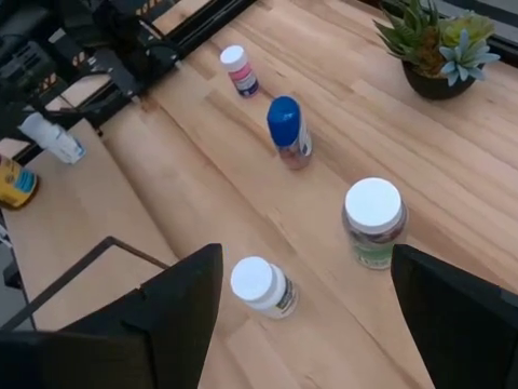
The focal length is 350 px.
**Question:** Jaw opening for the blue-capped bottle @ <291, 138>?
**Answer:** around 1.8 in

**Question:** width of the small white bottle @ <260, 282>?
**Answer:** around 1.9 in

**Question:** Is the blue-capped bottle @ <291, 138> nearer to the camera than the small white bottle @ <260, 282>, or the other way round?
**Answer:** the small white bottle

